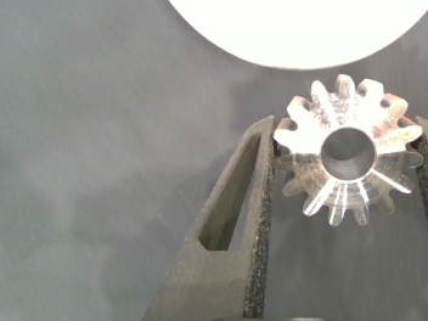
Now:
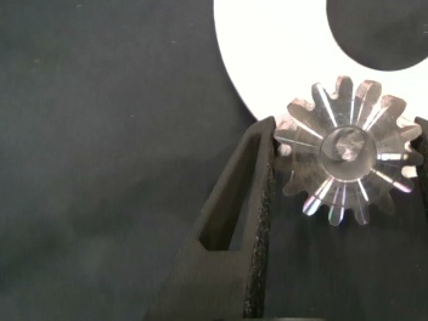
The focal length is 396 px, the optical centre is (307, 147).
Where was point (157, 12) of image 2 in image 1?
out of view
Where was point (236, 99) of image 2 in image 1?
out of view
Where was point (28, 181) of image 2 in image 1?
out of view
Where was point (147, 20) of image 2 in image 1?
out of view
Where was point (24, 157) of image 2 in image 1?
out of view
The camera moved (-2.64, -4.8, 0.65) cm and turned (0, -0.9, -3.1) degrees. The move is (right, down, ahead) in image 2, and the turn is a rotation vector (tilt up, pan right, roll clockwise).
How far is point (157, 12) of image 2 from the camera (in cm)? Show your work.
In image 1: out of view, so can't triangulate
Depth ≈ 16.5 cm
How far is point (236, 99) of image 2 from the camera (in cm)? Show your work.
In image 1: out of view, so can't triangulate
Depth ≈ 16.8 cm
